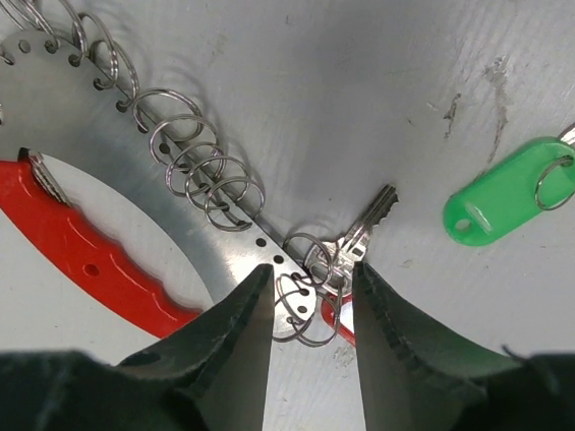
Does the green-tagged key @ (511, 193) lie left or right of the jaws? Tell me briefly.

Right.

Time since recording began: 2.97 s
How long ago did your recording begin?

The recording began 2.97 s ago.

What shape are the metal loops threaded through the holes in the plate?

Round rings

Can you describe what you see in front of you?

A curved metal plate with a row of holes and metal rings sits on a pale grey surface, with a red handle on its left side. My dark gripper fingers reach in from the bottom, near a silver key with a red tag. A green tag on a metal ring lies over on the right.

